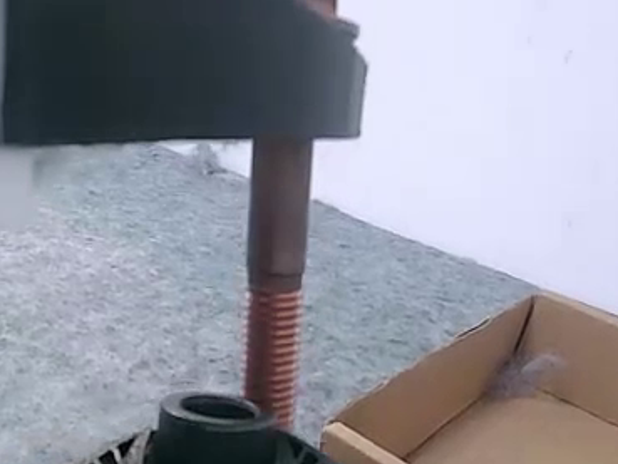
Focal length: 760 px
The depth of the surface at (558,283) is 411 millimetres.
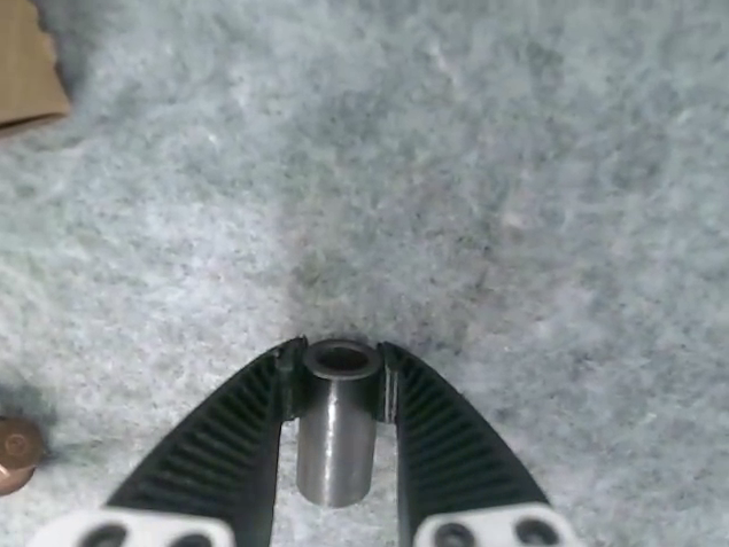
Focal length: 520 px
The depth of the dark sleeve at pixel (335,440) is 113 millimetres.
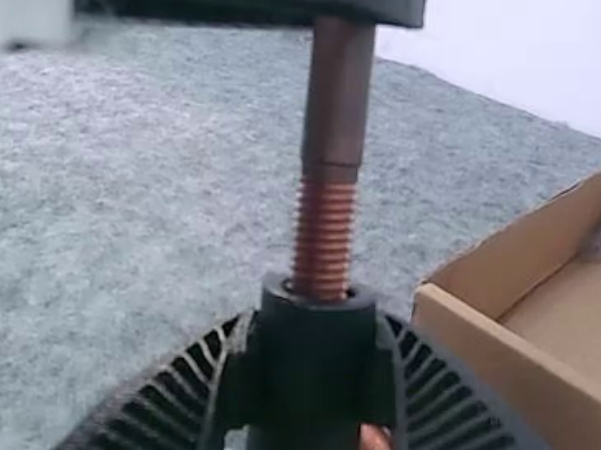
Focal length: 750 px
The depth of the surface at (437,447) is 95 millimetres.
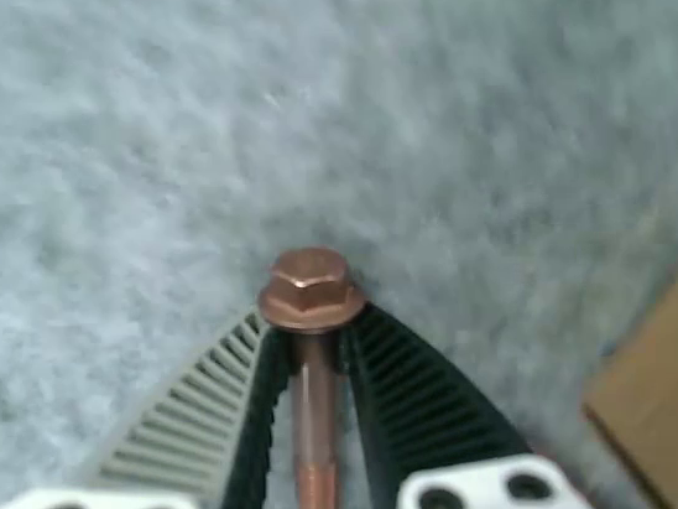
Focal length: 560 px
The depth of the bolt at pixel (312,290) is 105 millimetres.
